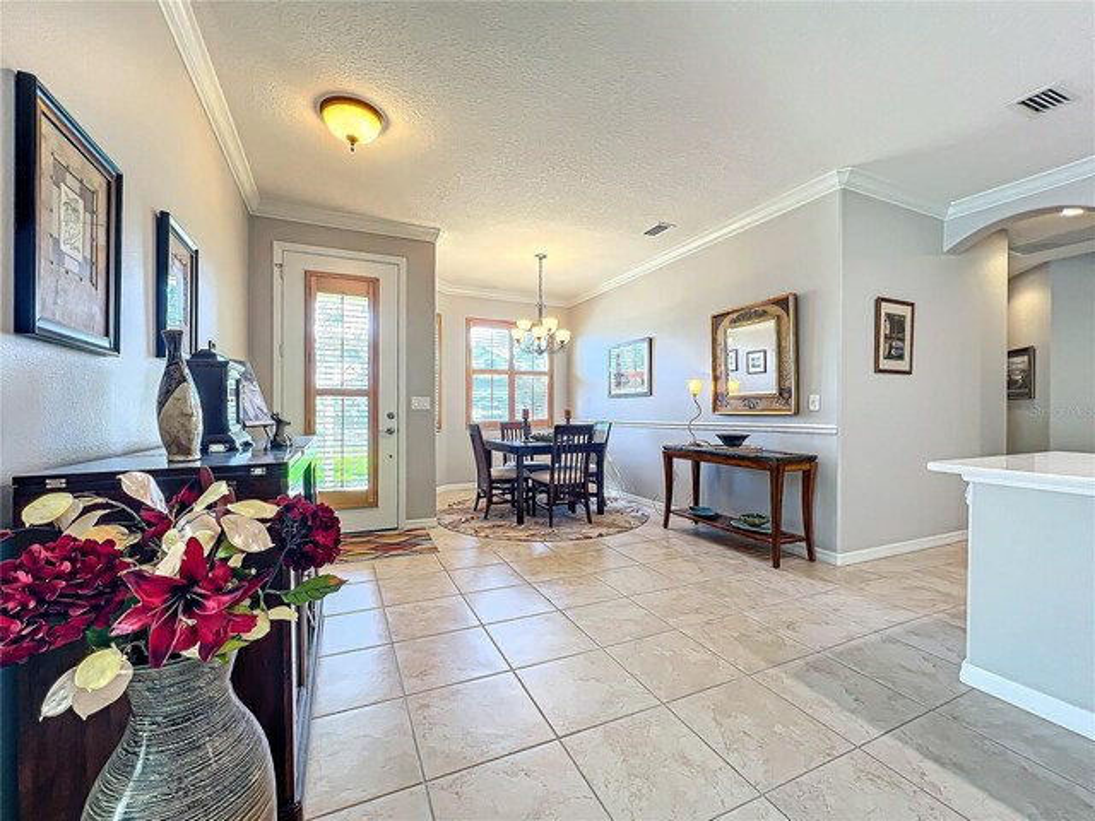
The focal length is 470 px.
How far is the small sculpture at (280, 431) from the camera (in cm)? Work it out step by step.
Edges: (278, 413), (278, 449)
True span ≈ 14.2 cm
Apparent span = 449 - 413 = 36 px
Depth = focal length · true span / apparent span = 470 · 14.2 / 36 = 185.4 cm
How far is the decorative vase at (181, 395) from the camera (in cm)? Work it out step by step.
Edges: (169, 328), (184, 463)
True span ≈ 38.2 cm
Apparent span = √((184 - 169)² + (463 - 328)²) = 136 px
Depth = focal length · true span / apparent span = 470 · 38.2 / 136 = 132.0 cm
